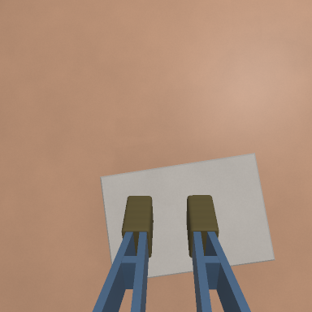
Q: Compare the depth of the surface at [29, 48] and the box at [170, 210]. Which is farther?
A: the surface at [29, 48]
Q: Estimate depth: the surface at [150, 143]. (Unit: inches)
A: around 7.1 inches
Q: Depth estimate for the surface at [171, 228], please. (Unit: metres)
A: around 0.147 metres
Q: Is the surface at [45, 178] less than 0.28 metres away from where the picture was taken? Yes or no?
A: yes
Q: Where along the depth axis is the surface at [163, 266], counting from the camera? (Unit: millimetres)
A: around 145 millimetres
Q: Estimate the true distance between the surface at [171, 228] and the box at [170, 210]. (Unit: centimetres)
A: around 0.9 centimetres
